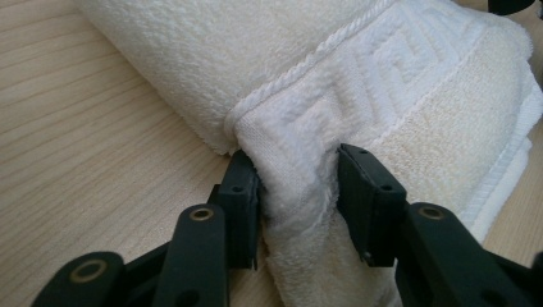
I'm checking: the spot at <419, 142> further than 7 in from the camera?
no

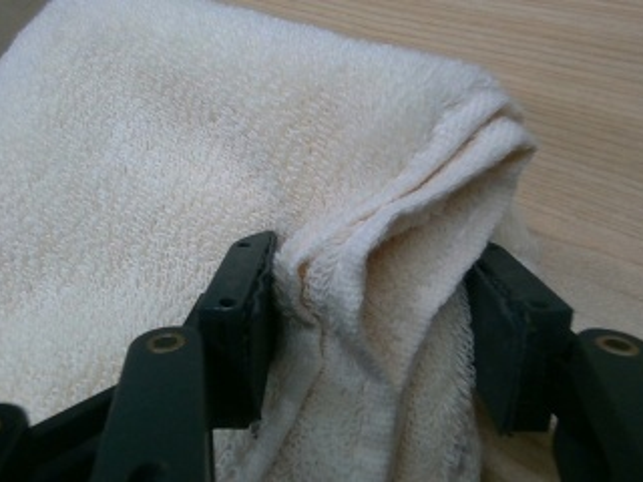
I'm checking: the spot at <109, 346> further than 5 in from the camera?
no

